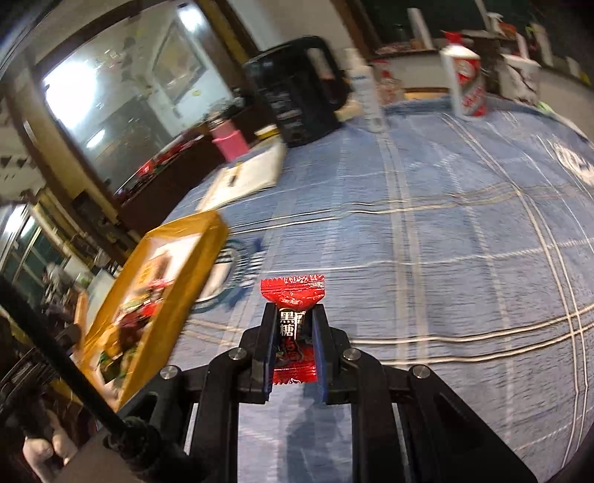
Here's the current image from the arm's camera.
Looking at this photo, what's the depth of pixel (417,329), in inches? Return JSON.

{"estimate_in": 5.4}

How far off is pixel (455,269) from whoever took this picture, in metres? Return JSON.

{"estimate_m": 0.151}

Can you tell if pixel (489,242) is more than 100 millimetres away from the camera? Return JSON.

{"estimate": true}

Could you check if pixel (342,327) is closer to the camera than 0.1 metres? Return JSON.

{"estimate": false}

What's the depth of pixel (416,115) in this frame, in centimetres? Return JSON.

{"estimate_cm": 36.0}

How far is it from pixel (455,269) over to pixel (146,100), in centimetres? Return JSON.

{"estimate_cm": 175.3}

